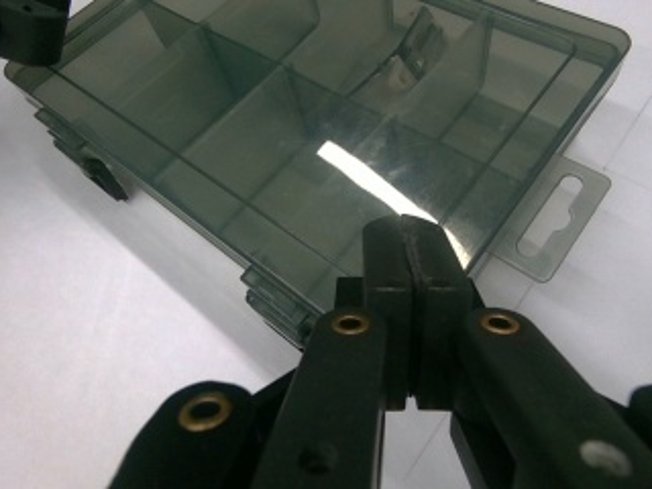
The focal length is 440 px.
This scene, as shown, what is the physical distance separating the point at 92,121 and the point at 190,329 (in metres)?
0.085

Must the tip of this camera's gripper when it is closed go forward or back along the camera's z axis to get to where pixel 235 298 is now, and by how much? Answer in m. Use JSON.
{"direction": "forward", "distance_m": 0.060}

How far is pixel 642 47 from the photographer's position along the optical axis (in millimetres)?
191

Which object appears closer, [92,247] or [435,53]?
[435,53]

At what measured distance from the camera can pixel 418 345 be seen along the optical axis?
0.081 m

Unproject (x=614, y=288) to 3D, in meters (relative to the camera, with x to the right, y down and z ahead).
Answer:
(0.100, 0.015, 0.145)

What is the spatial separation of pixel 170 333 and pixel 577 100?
6.35 inches

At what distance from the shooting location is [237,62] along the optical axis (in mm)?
187

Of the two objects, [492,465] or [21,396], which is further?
[21,396]

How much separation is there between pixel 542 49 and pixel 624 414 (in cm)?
14.0

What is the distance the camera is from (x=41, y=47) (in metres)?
0.185

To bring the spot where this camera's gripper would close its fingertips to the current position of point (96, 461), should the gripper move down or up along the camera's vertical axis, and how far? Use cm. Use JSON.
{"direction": "down", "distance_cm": 6.6}

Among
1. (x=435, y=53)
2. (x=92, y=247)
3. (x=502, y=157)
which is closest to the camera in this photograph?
(x=502, y=157)

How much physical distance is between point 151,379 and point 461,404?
12.5 centimetres

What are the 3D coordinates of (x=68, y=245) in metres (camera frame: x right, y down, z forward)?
(-0.110, 0.000, 0.199)

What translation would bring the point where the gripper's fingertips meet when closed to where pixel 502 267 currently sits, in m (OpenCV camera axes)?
(0.045, 0.002, 0.045)

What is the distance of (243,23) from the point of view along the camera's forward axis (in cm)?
19.5

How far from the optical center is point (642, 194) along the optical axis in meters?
0.158

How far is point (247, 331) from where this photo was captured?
0.540ft

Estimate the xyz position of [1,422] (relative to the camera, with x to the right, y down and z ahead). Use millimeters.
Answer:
(-115, 63, 167)

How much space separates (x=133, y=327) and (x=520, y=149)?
0.151 m

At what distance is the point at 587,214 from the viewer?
0.122 metres

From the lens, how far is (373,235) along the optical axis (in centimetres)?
9.8

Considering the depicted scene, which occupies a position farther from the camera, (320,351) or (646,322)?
(646,322)

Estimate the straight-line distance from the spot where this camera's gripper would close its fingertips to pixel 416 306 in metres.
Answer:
0.032

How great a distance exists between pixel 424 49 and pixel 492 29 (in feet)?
0.096

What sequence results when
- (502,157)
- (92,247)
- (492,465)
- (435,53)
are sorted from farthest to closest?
(92,247), (435,53), (502,157), (492,465)
